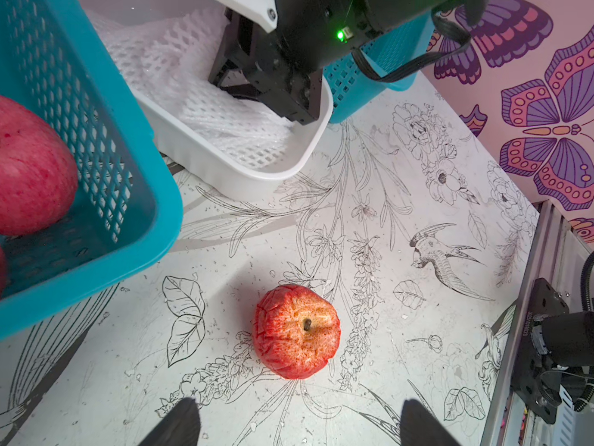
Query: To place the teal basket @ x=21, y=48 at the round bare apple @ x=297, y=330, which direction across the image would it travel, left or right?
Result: Right
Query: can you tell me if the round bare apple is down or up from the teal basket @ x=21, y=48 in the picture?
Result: Down
